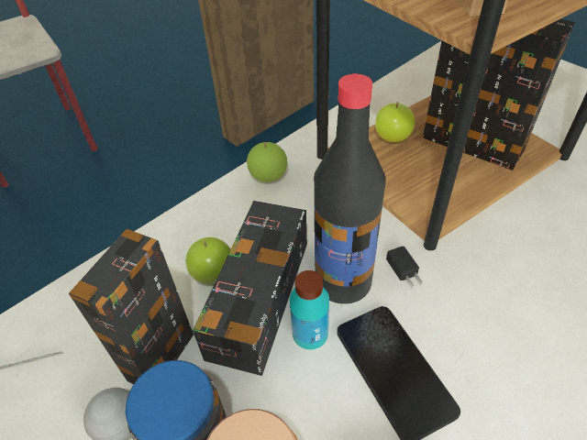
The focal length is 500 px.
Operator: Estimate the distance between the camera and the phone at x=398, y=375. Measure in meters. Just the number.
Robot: 0.563
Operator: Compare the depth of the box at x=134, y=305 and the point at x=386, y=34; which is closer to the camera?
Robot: box at x=134, y=305
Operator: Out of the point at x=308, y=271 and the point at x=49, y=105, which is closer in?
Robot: point at x=308, y=271
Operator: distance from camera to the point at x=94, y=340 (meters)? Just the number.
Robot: 0.617
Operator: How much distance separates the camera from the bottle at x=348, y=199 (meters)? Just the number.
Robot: 0.499
